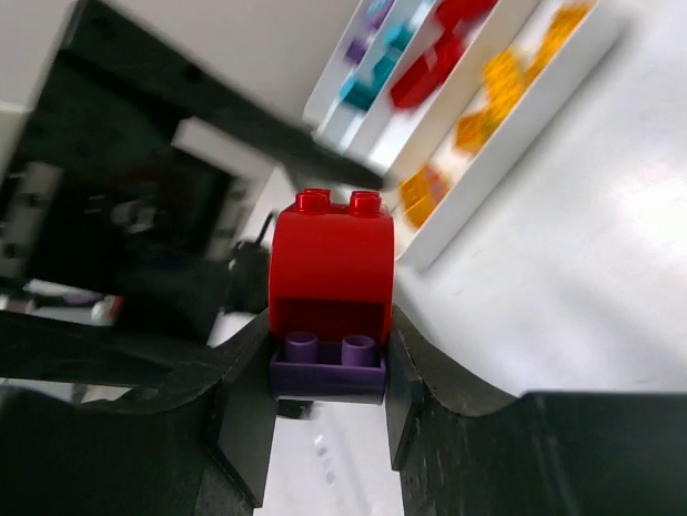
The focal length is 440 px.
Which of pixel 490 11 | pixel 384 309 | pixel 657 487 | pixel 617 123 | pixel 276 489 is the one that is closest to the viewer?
pixel 657 487

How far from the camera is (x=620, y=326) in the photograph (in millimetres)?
279

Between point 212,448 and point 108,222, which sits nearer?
point 212,448

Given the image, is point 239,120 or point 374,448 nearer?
point 239,120

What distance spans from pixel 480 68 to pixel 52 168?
369 millimetres

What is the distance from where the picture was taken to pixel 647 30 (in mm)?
304

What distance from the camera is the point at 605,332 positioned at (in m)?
0.286

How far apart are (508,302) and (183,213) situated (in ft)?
0.860

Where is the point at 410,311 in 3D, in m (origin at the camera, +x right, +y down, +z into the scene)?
(0.067, 0.054, 0.442)

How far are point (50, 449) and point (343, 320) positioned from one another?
0.283 ft

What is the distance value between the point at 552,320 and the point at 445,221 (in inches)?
4.86

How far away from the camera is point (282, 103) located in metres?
0.708

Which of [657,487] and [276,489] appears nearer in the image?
[657,487]

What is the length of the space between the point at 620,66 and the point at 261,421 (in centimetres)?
35.6

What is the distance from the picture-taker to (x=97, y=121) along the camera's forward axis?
164 millimetres

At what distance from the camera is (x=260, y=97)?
69.1 centimetres

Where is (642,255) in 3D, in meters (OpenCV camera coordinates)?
(0.194, -0.001, 0.277)

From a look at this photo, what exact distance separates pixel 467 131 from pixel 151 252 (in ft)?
1.003

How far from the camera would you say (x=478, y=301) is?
37.4cm

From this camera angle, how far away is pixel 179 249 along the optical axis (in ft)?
0.654

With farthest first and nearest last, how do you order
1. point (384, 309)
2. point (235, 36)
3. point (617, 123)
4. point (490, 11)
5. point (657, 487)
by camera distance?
1. point (235, 36)
2. point (490, 11)
3. point (617, 123)
4. point (384, 309)
5. point (657, 487)

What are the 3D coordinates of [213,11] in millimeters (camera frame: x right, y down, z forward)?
(-180, -341, 598)

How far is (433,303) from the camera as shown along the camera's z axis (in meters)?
0.417
